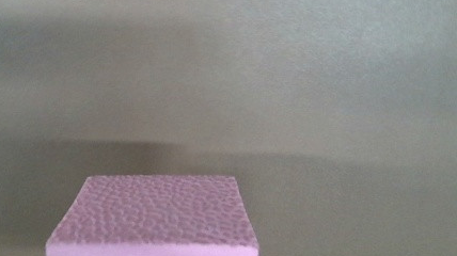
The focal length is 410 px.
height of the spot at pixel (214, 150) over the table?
Its height is 0.0 centimeters.
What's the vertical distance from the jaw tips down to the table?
The drop is 7.3 centimeters.
